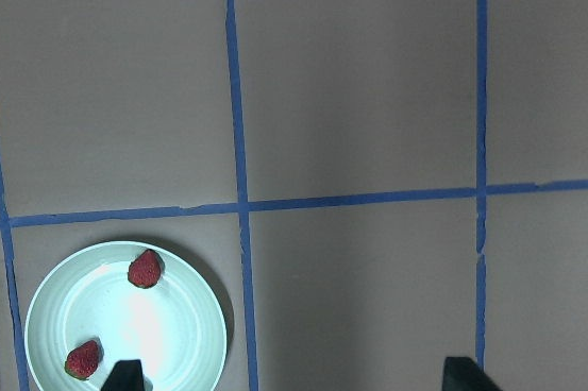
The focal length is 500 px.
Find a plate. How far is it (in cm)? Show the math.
Location: (178, 319)
Endpoints: (27, 311), (225, 358)
Size in pixels = sqrt((225 - 27)^2 + (358 - 311)^2) = 204 px
True size ≈ 19.7 cm
Distance = focal length * true size / size in pixels = 500 * 19.7 / 204 = 48.3 cm
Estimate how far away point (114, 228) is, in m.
0.496
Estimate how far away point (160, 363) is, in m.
0.508
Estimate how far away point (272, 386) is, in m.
0.521
